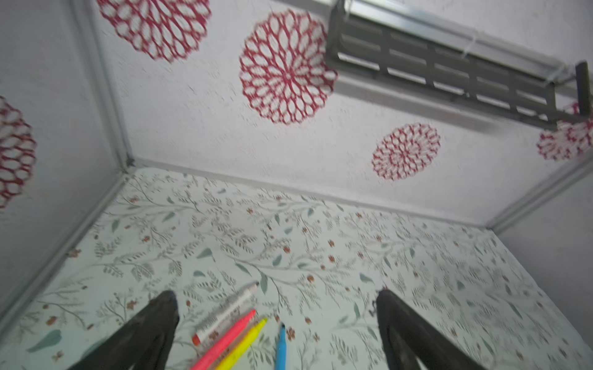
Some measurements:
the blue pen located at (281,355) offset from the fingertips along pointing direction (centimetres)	11.5
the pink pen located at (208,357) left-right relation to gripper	left
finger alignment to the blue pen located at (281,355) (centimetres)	0.6 right / 28.3 down
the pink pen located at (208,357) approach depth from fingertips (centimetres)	10.1
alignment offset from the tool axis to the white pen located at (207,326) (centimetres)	10.9 left / 24.5 down
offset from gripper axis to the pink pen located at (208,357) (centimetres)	9.8 left / 25.6 down
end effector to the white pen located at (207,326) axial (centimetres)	13.4
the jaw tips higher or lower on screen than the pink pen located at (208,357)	higher
